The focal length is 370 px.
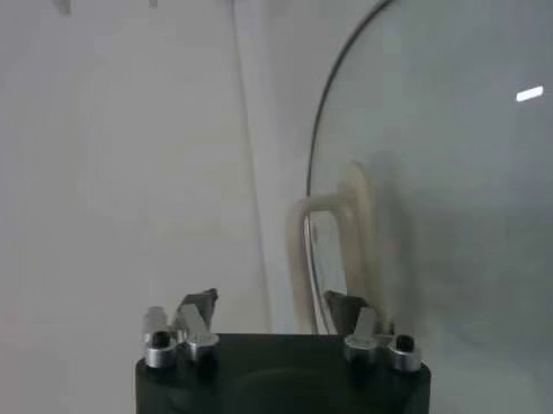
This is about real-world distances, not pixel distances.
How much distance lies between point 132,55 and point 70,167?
18.0cm

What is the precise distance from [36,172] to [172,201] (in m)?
0.185

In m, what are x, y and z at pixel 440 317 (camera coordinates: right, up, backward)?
(0.089, -0.060, -0.205)

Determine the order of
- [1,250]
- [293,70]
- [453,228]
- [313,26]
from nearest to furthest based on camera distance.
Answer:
[453,228] < [313,26] < [293,70] < [1,250]

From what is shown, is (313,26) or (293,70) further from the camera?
(293,70)

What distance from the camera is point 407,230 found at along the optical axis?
222mm

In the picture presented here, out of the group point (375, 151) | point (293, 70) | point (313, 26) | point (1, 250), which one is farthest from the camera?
point (1, 250)

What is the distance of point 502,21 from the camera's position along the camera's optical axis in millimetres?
150

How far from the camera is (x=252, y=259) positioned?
56.3cm

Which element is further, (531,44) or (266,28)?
(266,28)

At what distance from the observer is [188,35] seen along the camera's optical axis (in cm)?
53.9

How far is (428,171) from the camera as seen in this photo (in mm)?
201

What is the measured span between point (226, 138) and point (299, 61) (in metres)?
0.237

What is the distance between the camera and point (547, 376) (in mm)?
151

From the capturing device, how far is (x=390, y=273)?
0.869 feet

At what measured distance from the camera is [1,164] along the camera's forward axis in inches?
18.56

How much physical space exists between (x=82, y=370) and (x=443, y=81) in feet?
1.804

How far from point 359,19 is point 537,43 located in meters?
0.124

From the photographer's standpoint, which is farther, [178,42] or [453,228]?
[178,42]

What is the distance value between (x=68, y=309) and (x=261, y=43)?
0.432 metres

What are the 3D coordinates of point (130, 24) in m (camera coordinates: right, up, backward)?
(-0.209, 0.260, -0.516)

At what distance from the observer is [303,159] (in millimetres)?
360

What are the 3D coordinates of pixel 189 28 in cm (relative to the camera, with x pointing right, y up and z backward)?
(-12.8, 26.3, -53.9)
